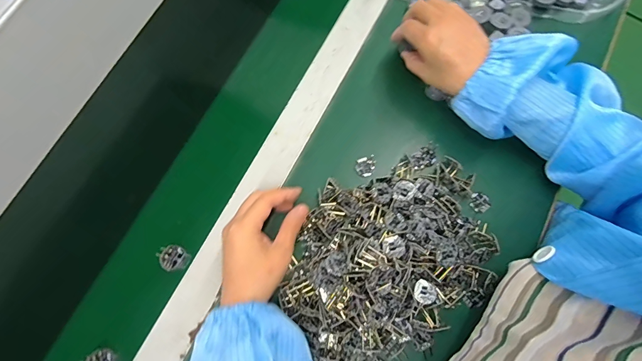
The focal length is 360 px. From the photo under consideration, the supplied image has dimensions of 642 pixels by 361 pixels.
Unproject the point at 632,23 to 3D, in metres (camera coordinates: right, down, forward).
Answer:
(1.091, -0.548, 1.257)

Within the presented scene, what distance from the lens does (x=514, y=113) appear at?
1.230ft

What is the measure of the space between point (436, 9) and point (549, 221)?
275 millimetres

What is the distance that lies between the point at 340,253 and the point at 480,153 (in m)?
0.236

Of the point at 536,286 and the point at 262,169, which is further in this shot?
the point at 262,169

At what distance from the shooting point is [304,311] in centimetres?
37.9

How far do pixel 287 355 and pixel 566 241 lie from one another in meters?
0.268

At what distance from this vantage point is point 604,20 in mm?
476

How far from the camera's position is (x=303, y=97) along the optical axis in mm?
468

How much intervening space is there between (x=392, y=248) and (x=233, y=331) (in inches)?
7.13

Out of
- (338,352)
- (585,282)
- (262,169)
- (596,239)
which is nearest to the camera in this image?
(585,282)

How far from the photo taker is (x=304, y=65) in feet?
1.740

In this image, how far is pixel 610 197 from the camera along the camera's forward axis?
34.6 cm

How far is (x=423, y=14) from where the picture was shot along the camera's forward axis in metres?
0.405

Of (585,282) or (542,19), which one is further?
(542,19)

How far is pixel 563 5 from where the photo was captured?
1.589 ft

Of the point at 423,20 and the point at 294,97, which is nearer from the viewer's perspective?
the point at 423,20

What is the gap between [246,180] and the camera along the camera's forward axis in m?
0.447

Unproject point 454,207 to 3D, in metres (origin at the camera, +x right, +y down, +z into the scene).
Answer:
(0.152, 0.031, 0.409)

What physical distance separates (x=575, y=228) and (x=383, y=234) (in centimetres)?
17.8

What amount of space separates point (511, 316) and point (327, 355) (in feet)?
0.601

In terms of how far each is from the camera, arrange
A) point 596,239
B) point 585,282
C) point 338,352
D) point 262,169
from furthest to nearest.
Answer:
point 262,169
point 338,352
point 596,239
point 585,282

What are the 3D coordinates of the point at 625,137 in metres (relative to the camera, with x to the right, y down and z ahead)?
(0.301, -0.043, 0.355)
